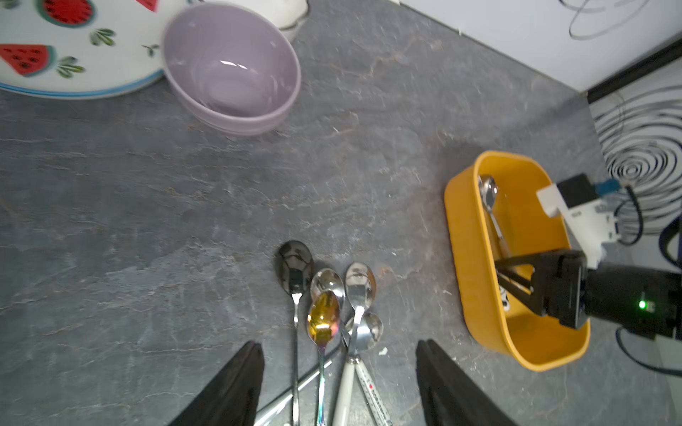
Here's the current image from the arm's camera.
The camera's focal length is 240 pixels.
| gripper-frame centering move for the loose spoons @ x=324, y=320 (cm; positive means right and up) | [-1.4, -10.3] |
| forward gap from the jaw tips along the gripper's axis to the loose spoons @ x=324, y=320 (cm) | 10.2 |
